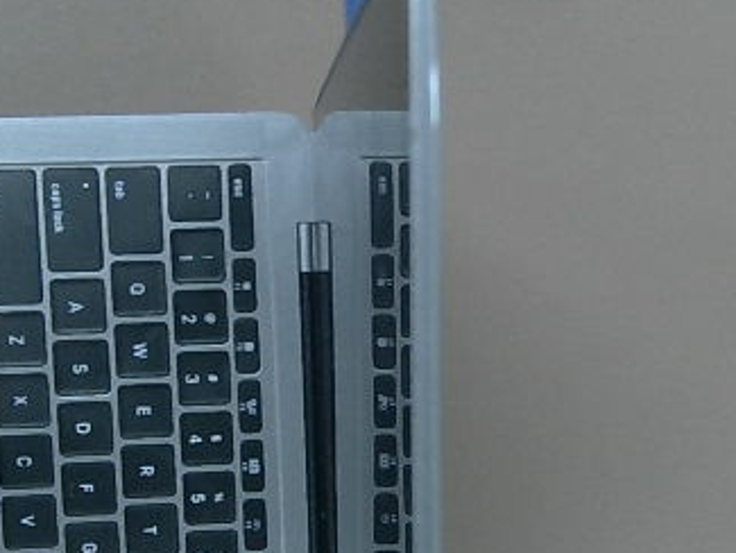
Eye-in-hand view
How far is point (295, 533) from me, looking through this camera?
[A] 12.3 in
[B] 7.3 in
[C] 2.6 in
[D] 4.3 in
A
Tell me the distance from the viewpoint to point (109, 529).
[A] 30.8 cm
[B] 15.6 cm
A
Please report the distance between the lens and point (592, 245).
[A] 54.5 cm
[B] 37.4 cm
B
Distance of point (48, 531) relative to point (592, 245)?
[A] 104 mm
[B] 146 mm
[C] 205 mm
C
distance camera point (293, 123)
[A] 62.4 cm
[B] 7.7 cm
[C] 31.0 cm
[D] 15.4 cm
C
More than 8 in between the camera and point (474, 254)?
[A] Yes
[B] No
A
